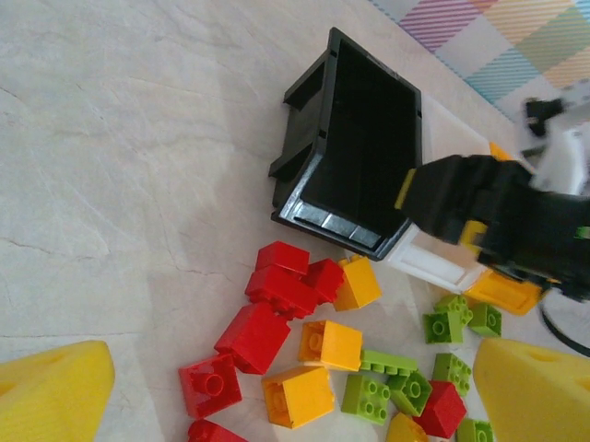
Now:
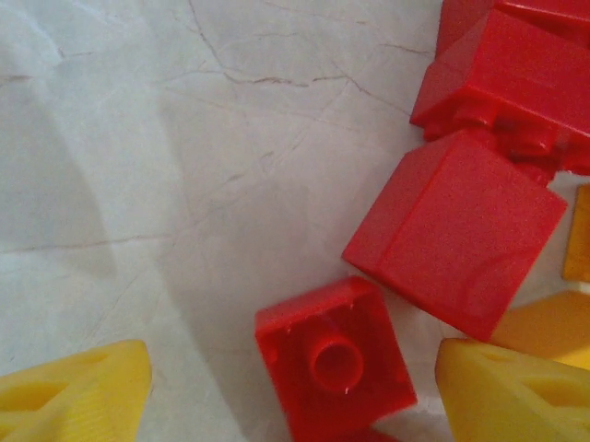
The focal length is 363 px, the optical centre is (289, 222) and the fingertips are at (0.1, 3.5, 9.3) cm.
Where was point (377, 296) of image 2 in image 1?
[230, 358]
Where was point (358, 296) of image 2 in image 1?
[223, 356]
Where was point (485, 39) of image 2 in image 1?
[269, 273]
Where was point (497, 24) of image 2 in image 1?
[272, 270]
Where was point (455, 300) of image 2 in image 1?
[254, 360]
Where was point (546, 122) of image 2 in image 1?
[286, 301]
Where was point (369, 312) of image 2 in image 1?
[227, 365]
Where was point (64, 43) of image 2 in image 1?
[111, 246]
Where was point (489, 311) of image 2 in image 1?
[265, 364]
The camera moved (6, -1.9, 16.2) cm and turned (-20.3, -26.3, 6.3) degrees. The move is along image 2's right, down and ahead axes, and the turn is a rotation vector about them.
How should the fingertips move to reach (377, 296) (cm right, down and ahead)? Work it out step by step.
Match in image 1: (230, 358)
Lens distortion: small
Corrected for the turn = (230, 358) rotated by (20.3, 26.3, -6.3) degrees = (408, 220)
Disparity in y = 220 - 296 = -76 px
Pixels from centre = 220 - 222 = -2 px
Depth = (focal length * move down - pixels from centre * move ahead) / disparity = (363 * (-1.9) - (-2) * 16.2) / (-76) = (-689.7 - (-32.4)) / (-76) = -657.3 / (-76) = 8.6 cm
Right of the camera = (x - centre x) * depth / focal length = (377 - 289) * 8.6 / 363 = 2.1 cm
Down from the camera = (y - centre y) * depth / focal length = (296 - 222) * 8.6 / 363 = 1.8 cm
From the fingertips = (right, down, depth) - fingertips = (2.1, 1.8, 8.6) - (0.1, 3.5, 9.3) = (2.0, -1.7, -0.7) cm
Between the fingers? no
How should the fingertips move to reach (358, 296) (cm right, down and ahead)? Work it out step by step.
Match in image 1: (223, 356)
Lens distortion: small
Corrected for the turn = (223, 356) rotated by (20.3, 26.3, -6.3) degrees = (401, 219)
Disparity in y = 219 - 296 = -77 px
Pixels from centre = 219 - 222 = -3 px
Depth = (focal length * move down - pixels from centre * move ahead) / disparity = (363 * (-1.9) - (-3) * 16.2) / (-77) = (-689.7 - (-48.6)) / (-77) = -641.1 / (-77) = 8.3 cm
Right of the camera = (x - centre x) * depth / focal length = (358 - 289) * 8.3 / 363 = 1.6 cm
Down from the camera = (y - centre y) * depth / focal length = (296 - 222) * 8.3 / 363 = 1.7 cm
From the fingertips = (right, down, depth) - fingertips = (1.6, 1.7, 8.3) - (0.1, 3.5, 9.3) = (1.5, -1.8, -1.0) cm
Between the fingers? no
